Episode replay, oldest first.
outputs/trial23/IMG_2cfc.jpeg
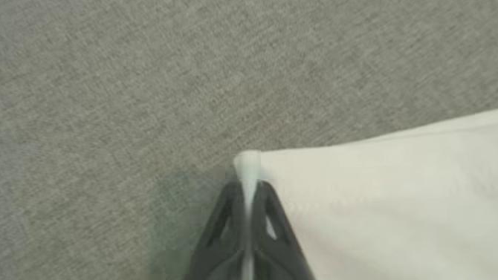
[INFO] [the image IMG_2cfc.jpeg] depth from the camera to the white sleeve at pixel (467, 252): 10.5 centimetres
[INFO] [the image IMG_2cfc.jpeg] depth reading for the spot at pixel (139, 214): 10.2 centimetres
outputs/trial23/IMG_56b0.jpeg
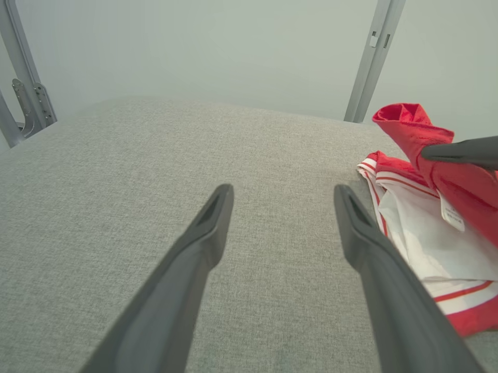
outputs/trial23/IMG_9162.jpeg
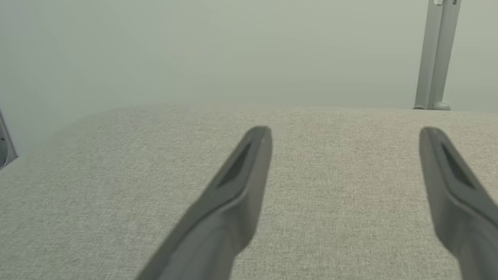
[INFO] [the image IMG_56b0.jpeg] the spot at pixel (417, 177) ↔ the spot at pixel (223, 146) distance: 23.8 centimetres
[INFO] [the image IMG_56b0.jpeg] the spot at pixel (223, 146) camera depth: 34.3 centimetres
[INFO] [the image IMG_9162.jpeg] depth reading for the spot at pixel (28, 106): 100.5 centimetres
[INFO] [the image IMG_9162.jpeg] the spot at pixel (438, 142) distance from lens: 9.2 centimetres
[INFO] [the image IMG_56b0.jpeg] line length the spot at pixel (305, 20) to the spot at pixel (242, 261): 67.7 centimetres
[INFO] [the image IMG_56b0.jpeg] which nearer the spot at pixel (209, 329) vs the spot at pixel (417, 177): the spot at pixel (209, 329)
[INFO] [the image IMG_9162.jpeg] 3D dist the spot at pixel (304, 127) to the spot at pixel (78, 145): 26.5 centimetres
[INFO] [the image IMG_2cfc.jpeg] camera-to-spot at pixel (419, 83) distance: 12.0 centimetres
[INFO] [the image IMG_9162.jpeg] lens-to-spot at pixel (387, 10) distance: 72.3 centimetres
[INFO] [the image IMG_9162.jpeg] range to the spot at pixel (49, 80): 95.5 centimetres
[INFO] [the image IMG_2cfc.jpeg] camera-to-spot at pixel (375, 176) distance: 11.0 centimetres
